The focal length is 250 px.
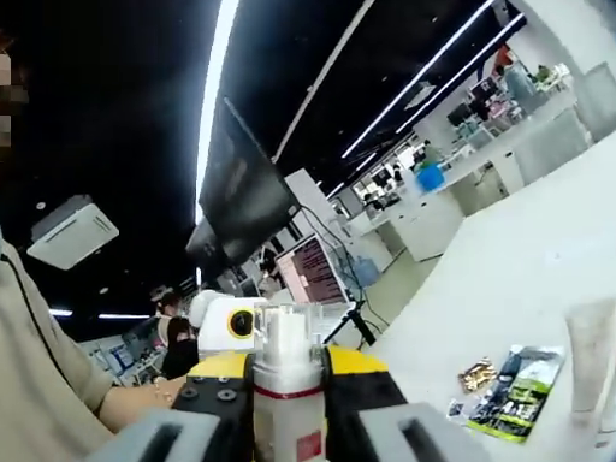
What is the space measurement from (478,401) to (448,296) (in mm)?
397

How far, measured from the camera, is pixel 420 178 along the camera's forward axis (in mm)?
2717

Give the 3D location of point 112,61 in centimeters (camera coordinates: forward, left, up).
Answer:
(102.2, 128.4, 117.2)

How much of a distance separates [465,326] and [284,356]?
0.529 meters

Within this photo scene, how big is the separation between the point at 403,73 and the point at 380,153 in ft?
6.348

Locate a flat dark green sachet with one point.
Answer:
(515,389)

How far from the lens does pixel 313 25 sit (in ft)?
6.064

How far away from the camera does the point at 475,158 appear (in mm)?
2348

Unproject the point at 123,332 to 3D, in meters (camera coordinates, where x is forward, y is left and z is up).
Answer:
(3.919, 3.815, -2.119)

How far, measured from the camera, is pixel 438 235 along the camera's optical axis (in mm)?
2579

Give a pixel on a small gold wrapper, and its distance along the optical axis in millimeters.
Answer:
[475,374], 305 millimeters

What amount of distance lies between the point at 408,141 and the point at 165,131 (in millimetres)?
4759

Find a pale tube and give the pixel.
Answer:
(584, 353)

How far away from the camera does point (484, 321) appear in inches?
16.12

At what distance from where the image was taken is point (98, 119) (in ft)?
4.347

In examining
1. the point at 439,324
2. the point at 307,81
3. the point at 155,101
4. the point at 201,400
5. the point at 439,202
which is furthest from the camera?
the point at 307,81

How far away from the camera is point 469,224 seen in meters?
0.968

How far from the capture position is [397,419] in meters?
0.056

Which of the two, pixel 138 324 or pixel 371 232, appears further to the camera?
pixel 138 324

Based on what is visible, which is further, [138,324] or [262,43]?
[138,324]
